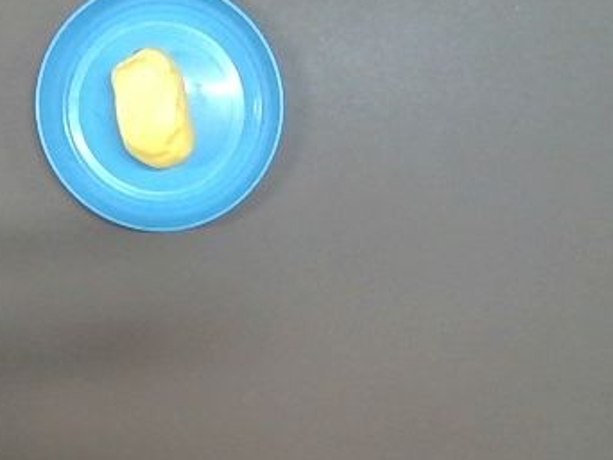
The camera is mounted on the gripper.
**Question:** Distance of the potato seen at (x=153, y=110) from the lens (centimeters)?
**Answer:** 51.5 centimeters.

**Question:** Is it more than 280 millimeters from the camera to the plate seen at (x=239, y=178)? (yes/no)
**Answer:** Yes.

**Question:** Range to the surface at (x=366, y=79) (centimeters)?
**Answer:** 58.1 centimeters.

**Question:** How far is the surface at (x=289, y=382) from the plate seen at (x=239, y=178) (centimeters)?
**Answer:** 18.5 centimeters.

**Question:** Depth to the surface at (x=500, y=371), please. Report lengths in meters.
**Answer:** 0.629 meters.

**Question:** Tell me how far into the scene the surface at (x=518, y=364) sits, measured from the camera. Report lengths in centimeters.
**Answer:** 63.0 centimeters.

